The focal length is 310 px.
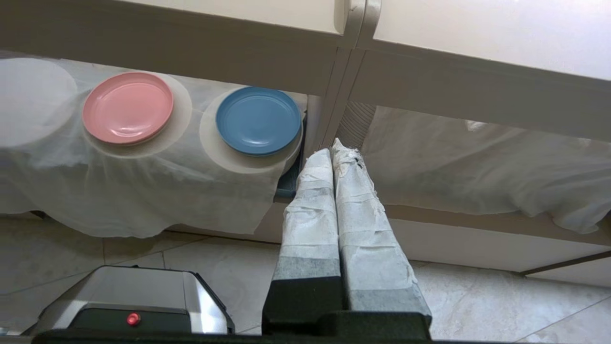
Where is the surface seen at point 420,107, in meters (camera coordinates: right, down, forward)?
(0.148, -0.086, 0.398)

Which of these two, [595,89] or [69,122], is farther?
[69,122]

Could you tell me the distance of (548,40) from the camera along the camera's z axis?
0.34 m

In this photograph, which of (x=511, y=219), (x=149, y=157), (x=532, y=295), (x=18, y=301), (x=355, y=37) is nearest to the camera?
(x=355, y=37)

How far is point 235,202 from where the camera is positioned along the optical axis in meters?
0.75

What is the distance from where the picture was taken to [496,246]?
0.91 m

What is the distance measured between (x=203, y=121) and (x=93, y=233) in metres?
0.43

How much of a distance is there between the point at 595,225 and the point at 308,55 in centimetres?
96.4

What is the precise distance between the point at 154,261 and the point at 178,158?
0.53 m

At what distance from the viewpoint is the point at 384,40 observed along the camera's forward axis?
12.04 inches

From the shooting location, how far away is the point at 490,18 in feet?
1.14

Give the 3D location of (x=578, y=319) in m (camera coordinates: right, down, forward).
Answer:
(0.985, 0.528, 1.106)

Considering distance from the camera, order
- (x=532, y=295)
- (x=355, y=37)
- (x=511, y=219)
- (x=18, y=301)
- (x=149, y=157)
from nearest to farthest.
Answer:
(x=355, y=37) < (x=149, y=157) < (x=511, y=219) < (x=18, y=301) < (x=532, y=295)

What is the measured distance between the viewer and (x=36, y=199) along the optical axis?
722 mm

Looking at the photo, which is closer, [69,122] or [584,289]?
[69,122]

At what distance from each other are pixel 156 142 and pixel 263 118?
24.8 cm

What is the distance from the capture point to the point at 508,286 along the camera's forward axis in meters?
1.13

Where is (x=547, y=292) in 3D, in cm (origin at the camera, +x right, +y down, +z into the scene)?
(90.2, 44.3, 113.9)

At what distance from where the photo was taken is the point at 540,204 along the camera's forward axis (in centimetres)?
82.2

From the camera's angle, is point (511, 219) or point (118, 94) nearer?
point (118, 94)

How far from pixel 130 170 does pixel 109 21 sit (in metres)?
0.45

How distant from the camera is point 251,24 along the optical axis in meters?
0.30

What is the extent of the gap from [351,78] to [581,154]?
630mm
